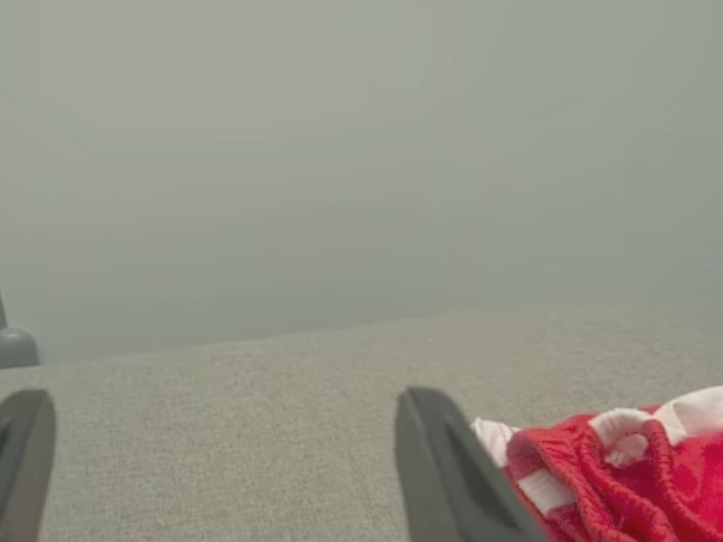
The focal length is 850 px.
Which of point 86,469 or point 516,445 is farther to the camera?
point 86,469

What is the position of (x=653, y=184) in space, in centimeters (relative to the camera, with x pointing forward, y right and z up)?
(85.9, 26.7, 7.8)

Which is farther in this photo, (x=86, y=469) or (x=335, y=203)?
(x=335, y=203)

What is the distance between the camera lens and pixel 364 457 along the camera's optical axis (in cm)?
37.0

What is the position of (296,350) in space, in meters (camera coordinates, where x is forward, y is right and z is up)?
(0.471, -0.037, -0.045)

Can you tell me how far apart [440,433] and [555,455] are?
0.710 feet

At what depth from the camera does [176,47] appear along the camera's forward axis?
69.7cm

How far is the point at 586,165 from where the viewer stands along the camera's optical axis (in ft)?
2.738

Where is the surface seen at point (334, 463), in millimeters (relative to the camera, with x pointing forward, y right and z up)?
(365, -12, -84)

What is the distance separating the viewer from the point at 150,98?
708mm

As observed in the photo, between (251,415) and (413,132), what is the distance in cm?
43.5

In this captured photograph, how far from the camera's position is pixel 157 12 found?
0.682 meters

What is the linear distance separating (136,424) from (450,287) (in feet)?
1.648

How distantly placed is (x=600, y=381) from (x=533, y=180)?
0.410 meters

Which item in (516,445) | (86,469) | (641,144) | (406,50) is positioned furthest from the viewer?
(641,144)

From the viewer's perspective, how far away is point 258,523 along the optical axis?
323 millimetres

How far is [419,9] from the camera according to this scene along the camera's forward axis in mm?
736

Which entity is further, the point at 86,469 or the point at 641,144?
the point at 641,144

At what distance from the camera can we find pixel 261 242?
787 millimetres

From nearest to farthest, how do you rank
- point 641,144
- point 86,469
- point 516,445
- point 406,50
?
point 516,445 < point 86,469 < point 406,50 < point 641,144

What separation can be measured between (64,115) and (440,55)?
1.060 ft

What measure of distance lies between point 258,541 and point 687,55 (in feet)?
2.156

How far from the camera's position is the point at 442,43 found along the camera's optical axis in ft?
2.473
